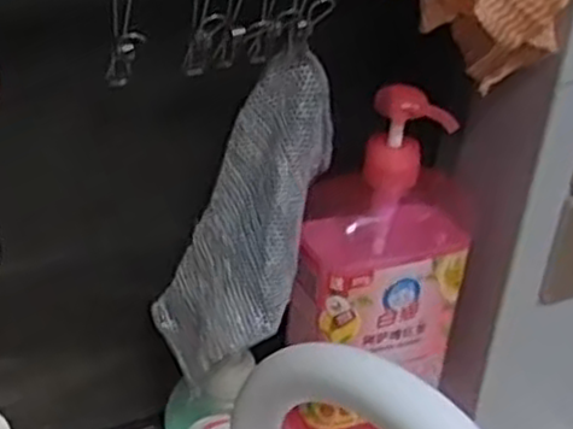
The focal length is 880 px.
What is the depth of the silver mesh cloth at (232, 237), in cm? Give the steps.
Endpoints: (324, 67), (185, 378)
Real span: about 21.9 cm
Span in the image = sqrt((324 - 185)^2 + (378 - 67)^2) = 341 px
Distance = focal length * real span / span in the image = 880 * 21.9 / 341 = 56.5 cm
